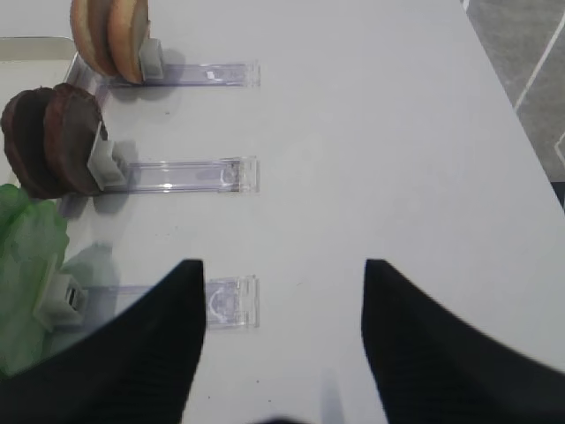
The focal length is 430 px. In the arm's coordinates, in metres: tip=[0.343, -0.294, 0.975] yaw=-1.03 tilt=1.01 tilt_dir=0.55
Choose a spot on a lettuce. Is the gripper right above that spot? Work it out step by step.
Lettuce: at (27, 264)
Where the gripper would land: (285, 415)
Gap right in the image ≈ -0.143 m
Gap up in the image ≈ 0.063 m
Image right, in the arm's axes = (cos(yaw), sin(yaw)) = (cos(-1.03), sin(-1.03)) = (0.515, -0.857)
Image up, in the arm's axes = (-sin(yaw), cos(yaw)) = (0.857, 0.515)
Move = gap right × image right + gap up × image up = -0.143 × (0.515, -0.857) + 0.063 × (0.857, 0.515) = (-0.020, 0.155) m
New position = tip + move = (0.343, -0.294) + (-0.020, 0.155) = (0.323, -0.139) m
Distance to move = √((-0.020)² + 0.155²) = 0.156 m
Lined up (within 0.02 m)? 0.156 ≥ 0.02, so no
